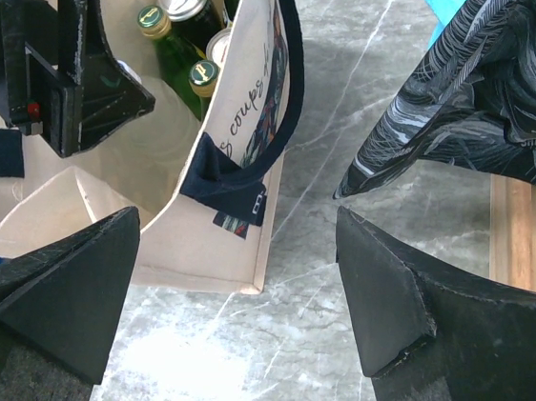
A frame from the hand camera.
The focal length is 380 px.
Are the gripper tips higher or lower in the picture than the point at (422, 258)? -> higher
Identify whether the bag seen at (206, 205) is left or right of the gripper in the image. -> left
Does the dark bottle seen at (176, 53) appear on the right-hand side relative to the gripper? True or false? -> false
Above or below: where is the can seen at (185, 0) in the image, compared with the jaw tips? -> above
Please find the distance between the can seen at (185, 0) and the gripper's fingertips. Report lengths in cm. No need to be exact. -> 31 centimetres
